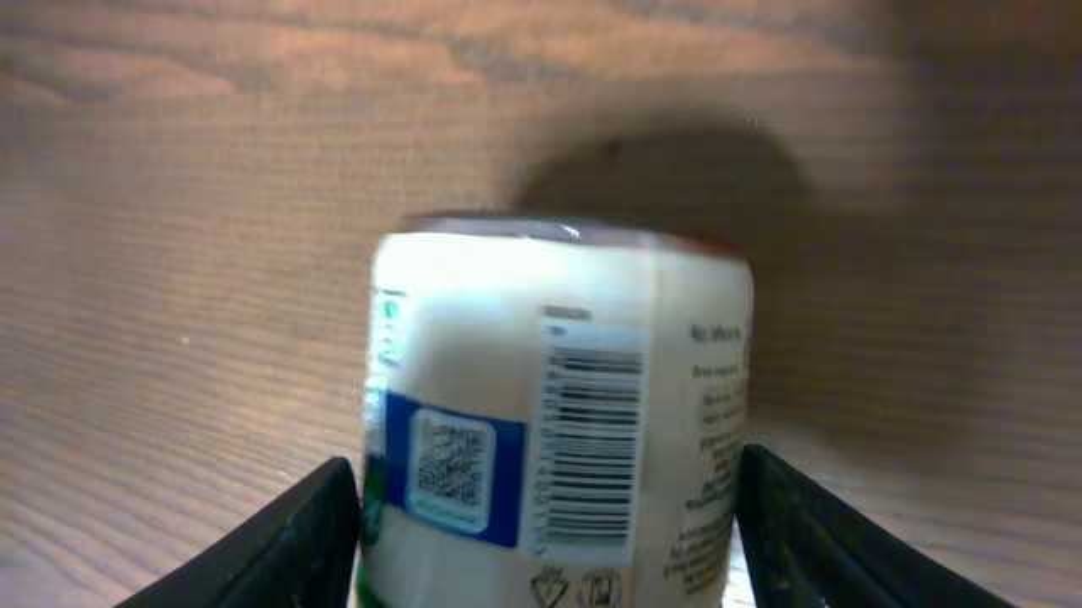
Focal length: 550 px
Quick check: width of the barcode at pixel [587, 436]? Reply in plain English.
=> In reality, the barcode at pixel [587, 436] is 0.015 m wide.
